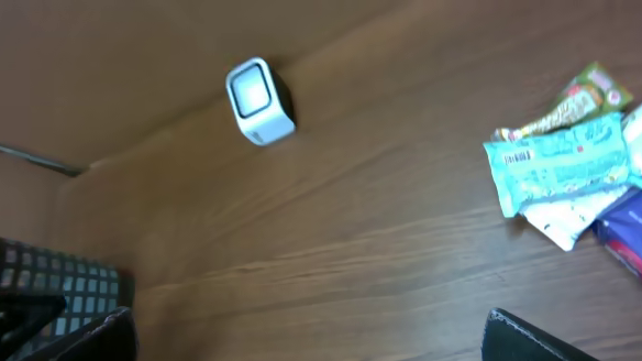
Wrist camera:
The white packet at pixel [561, 218] on the left side of the tool? (yes/no)
=> No.
What is the lateral distance, with direction, from the gripper tips to the teal packet at pixel [566, 164]? Use m.
=> right 0.261
fingertips to the teal packet at pixel [566, 164], forward component along the gripper's axis only? Use m. Leave out the unit.
=> 0.271
